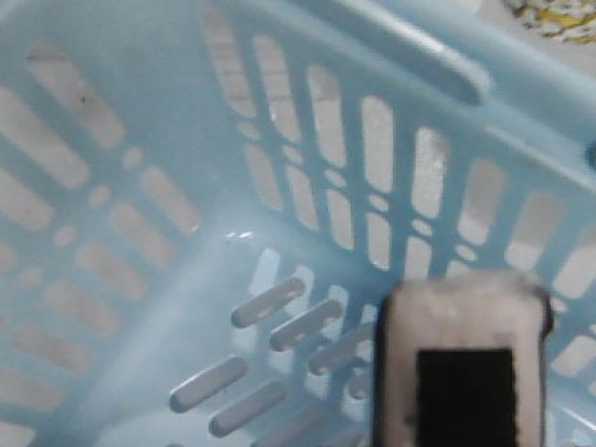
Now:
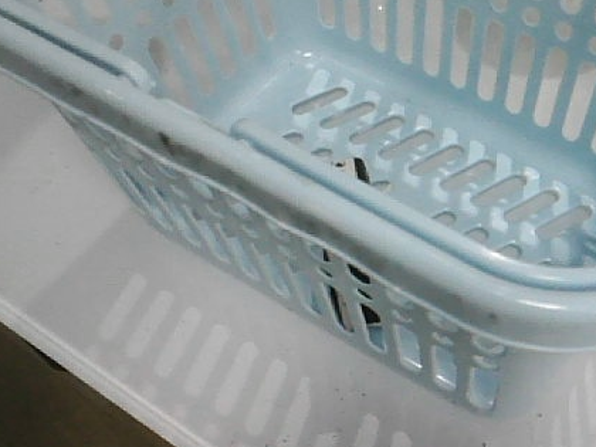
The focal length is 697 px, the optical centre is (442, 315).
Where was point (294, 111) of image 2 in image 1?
[234, 322]
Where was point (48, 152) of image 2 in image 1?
out of view
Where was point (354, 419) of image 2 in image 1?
out of view
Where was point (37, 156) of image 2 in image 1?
out of view
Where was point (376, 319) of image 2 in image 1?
out of view
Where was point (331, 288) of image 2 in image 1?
out of view
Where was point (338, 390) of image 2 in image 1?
out of view
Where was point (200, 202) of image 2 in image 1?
out of view
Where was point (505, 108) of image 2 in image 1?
hidden
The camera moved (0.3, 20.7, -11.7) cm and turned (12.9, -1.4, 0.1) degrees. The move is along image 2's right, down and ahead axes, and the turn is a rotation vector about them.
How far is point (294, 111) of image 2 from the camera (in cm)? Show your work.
Match in image 1: (234, 322)
Lens distortion: small
Corrected for the turn = (234, 322) rotated by (-12.9, 1.4, -0.1) degrees = (247, 482)
Disparity in y = 482 - 111 = 371 px
Pixels from centre = 482 - 315 = 167 px
Depth = (focal length * move down - pixels from centre * move ahead) / disparity = (697 * 20.7 - 167 * (-11.7)) / 371 = (14427.9 - (-1953.9)) / 371 = 16381.8 / 371 = 44.2 cm
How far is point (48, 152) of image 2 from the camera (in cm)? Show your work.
Match in image 1: out of view, so can't triangulate
Depth by eye: about 42.8 cm
